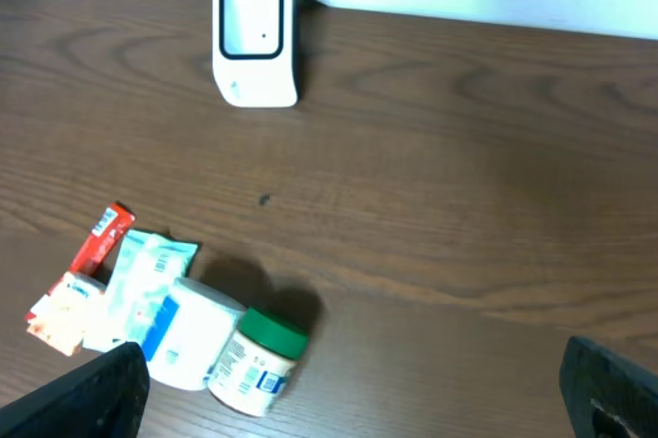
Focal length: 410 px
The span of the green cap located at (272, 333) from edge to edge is 3 centimetres.
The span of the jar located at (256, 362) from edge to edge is 6 centimetres.
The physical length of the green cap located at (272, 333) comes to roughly 6 centimetres.
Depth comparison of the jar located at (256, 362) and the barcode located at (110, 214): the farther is the barcode.
